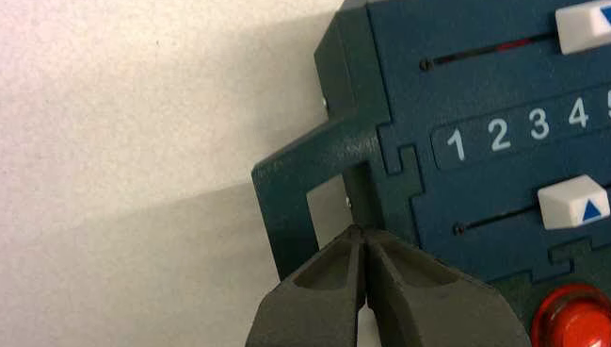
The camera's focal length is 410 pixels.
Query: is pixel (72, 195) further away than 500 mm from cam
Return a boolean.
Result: False
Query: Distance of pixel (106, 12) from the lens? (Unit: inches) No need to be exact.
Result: About 8 in.
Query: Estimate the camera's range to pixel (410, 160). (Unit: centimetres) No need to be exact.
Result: About 13 cm.
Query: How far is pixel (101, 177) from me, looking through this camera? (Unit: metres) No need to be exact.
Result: About 0.20 m.
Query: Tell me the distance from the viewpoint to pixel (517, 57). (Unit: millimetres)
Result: About 129 mm.
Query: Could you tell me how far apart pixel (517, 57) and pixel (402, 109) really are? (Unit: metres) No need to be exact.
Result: About 0.04 m.
